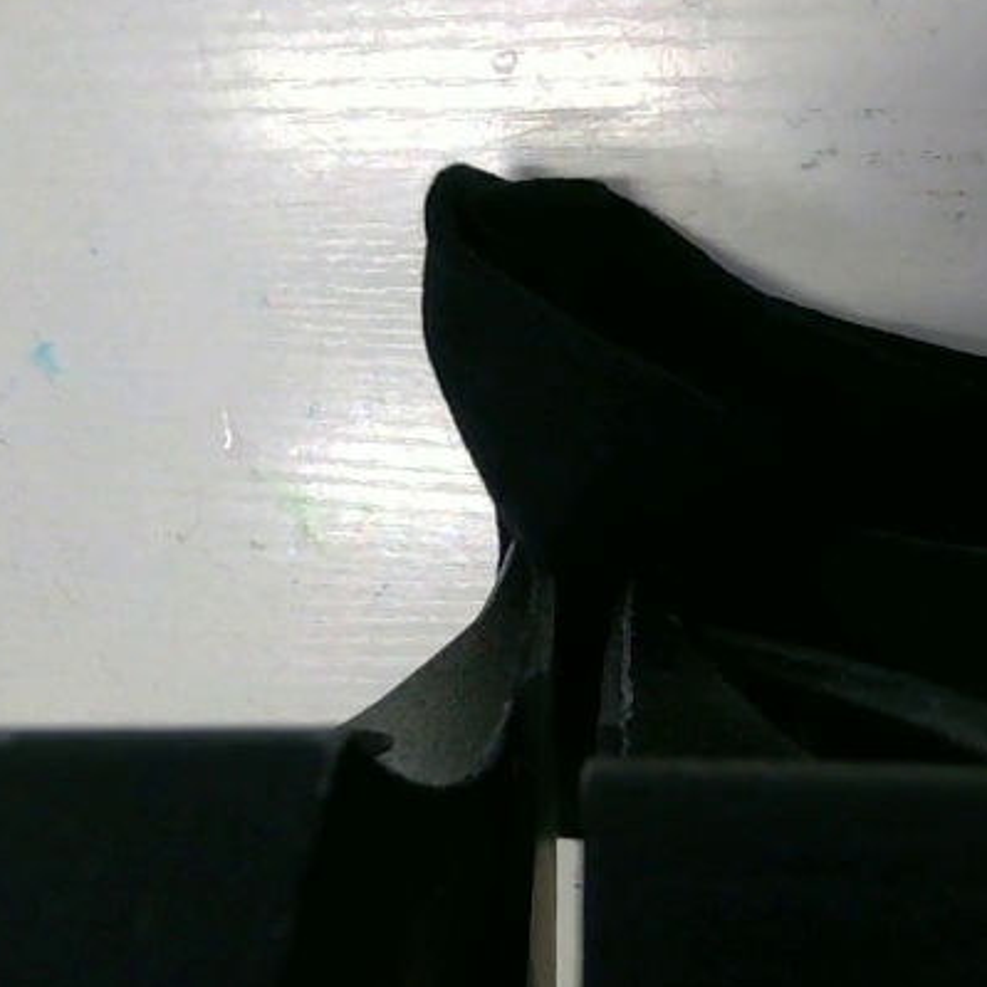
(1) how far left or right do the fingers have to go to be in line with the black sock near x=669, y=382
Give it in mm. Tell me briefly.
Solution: 10 mm to the right.
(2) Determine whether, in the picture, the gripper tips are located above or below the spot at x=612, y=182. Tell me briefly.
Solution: The gripper tips appear below the spot at x=612, y=182 in the picture.
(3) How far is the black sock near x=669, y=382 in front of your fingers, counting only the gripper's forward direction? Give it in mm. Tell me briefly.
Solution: Looks like 8 mm.
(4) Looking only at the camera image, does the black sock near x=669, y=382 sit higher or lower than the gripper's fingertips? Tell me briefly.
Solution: The black sock near x=669, y=382 is higher in the camera image.
